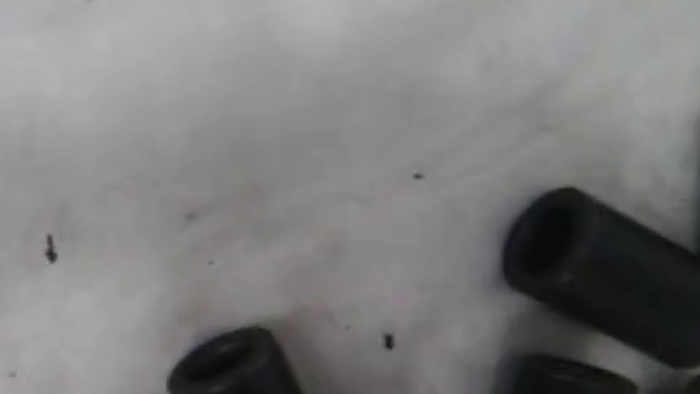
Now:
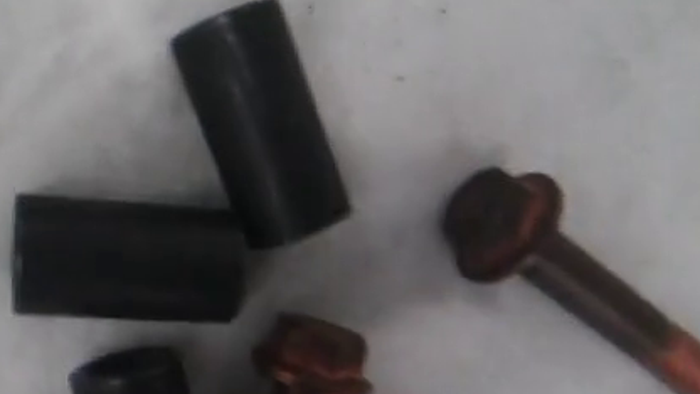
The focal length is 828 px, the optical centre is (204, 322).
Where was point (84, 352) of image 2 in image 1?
[519, 345]
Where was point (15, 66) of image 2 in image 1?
[585, 72]
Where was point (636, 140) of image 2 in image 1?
out of view
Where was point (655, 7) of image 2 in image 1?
out of view
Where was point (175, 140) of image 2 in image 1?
[672, 189]
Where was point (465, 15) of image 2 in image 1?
out of view
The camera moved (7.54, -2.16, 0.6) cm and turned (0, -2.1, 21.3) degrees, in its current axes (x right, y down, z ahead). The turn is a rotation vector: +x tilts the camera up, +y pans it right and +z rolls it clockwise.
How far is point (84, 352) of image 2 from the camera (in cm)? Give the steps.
Match in image 1: (519, 345)
Lens distortion: small
Without the rotation = (519, 345) rotated by (0, 2.1, -21.3) degrees = (540, 222)
Parallax in x = 540 − 84 = 456 px
Pixels from centre = 540 − 204 = 336 px
Depth = (focal length × move right − pixels from centre × move ahead) ÷ parallax = (828 × 7.54 − 336 × 0.6) ÷ 456 = (6243.12 − 201.6) ÷ 456 = 6041.52 ÷ 456 = 13.2 cm
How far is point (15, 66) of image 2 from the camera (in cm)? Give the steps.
Match in image 1: (585, 72)
Lens distortion: small
Without the rotation = (585, 72) rotated by (0, 2.1, -21.3) degrees = (502, -61)
Parallax in x = 502 − 15 = 487 px
Pixels from centre = 502 − 204 = 298 px
Depth = (focal length × move right − pixels from centre × move ahead) ÷ parallax = (828 × 7.54 − 298 × 0.6) ÷ 487 = (6243.12 − 178.8) ÷ 487 = 6064.32 ÷ 487 = 12.5 cm
